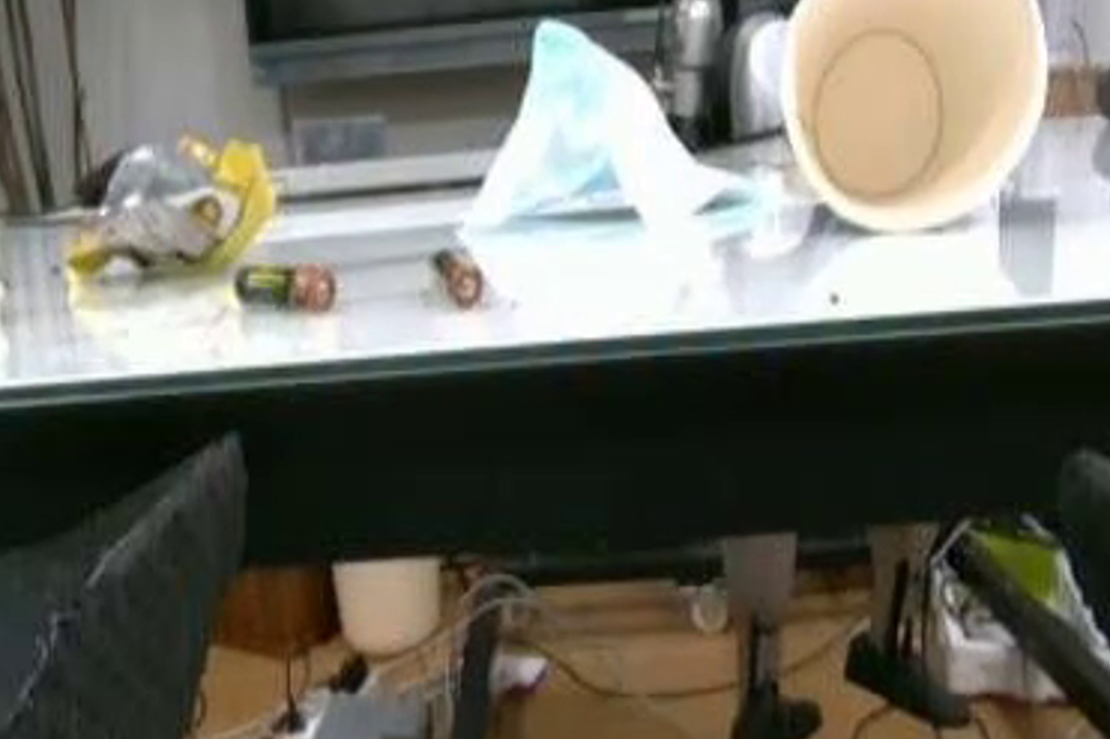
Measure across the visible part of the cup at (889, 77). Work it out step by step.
True size ≈ 9.2 cm
Endpoints: (783, 95), (1045, 51)
Size in pixels = √((1045 - 783)² + (95 - 51)²) = 266 px
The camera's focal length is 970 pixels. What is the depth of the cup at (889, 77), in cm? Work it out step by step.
Depth = focal length × true size / size in pixels = 970 × 9.2 / 266 = 33.5 cm
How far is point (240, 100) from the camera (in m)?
2.57
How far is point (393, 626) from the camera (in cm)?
196.7
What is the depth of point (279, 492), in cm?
26.6
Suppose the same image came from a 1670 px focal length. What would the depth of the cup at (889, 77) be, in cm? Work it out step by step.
Depth = focal length × true size / size in pixels = 1670 × 9.2 / 266 = 57.8 cm
